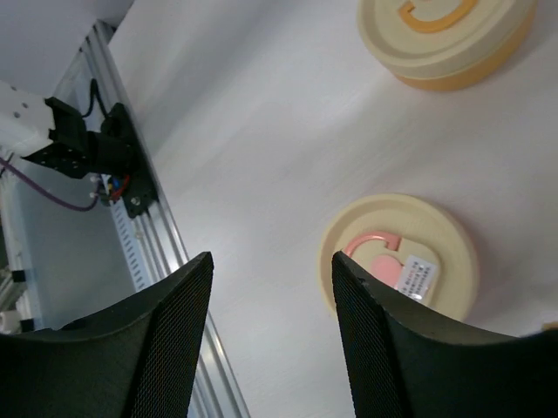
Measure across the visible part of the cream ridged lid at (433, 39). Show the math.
Real span: about 9.6 cm
Endpoints: (364, 39), (506, 39)
Span in pixels = 506 - 364 = 142 px
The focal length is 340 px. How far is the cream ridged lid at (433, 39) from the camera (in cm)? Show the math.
Depth = focal length * real span / span in pixels = 340 * 9.6 / 142 = 23.0 cm
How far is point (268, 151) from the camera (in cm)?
39.4
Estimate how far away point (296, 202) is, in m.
0.369
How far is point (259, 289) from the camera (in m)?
0.394
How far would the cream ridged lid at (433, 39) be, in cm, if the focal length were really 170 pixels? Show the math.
Depth = focal length * real span / span in pixels = 170 * 9.6 / 142 = 11.5 cm
